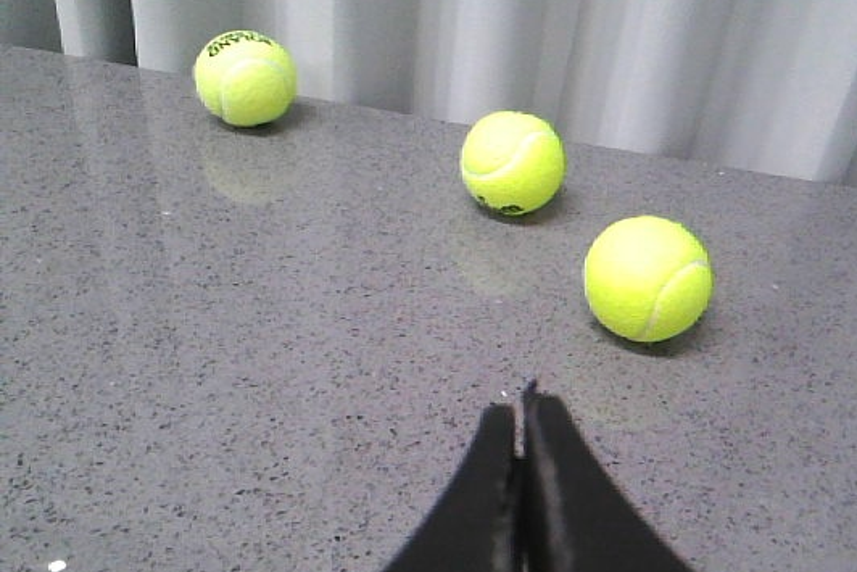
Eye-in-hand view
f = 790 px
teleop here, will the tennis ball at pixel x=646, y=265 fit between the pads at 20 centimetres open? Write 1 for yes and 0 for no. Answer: 1
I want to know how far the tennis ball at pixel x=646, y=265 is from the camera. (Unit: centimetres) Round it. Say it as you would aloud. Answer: forty centimetres
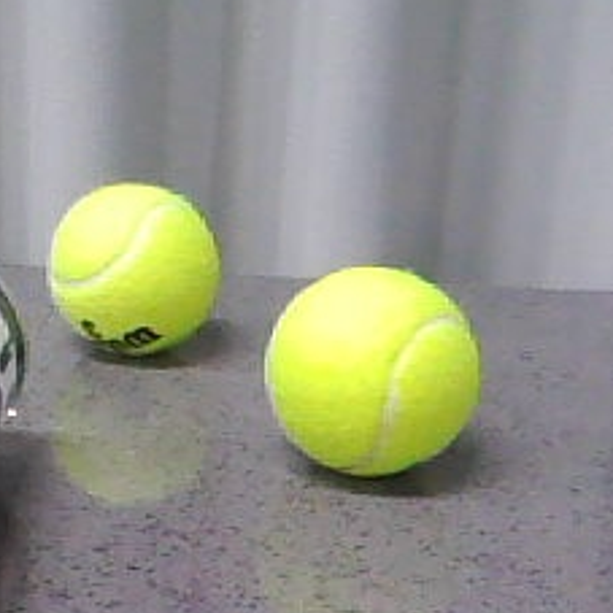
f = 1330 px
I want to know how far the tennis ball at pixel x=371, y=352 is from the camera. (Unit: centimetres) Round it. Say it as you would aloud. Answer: forty centimetres
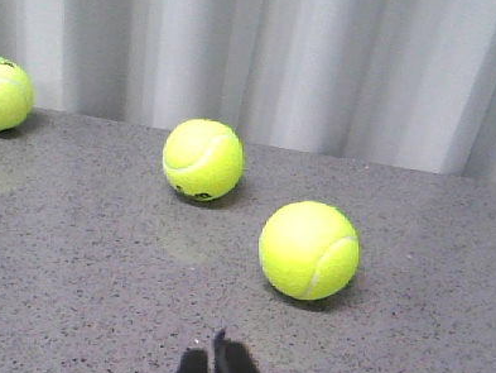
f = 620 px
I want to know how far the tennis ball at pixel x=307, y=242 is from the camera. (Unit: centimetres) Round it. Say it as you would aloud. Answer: forty centimetres
